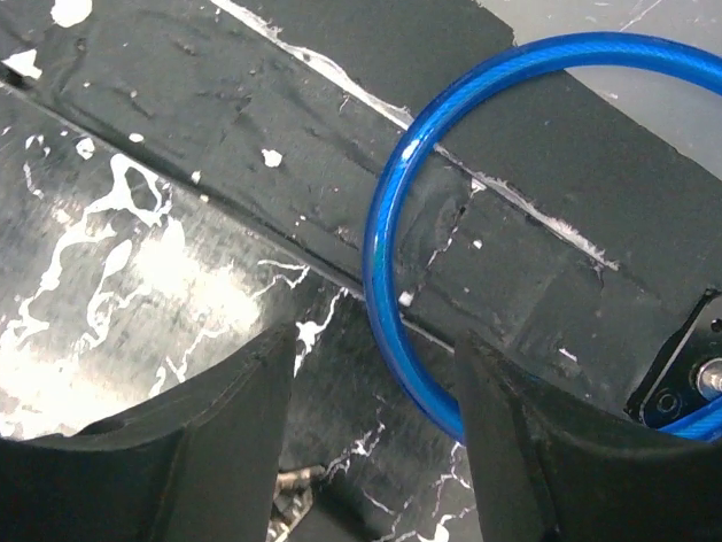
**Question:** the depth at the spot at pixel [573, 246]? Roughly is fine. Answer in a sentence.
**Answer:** Seen from the camera, the spot at pixel [573, 246] lies at a depth of 207 mm.

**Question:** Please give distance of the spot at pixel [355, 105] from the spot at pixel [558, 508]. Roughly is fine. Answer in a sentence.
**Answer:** In the real scene, the spot at pixel [355, 105] and the spot at pixel [558, 508] are separated by 167 mm, point to point.

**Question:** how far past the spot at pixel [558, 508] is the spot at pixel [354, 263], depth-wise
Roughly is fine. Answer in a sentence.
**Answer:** The depth gap between the spot at pixel [558, 508] and the farther spot at pixel [354, 263] is 142 mm.

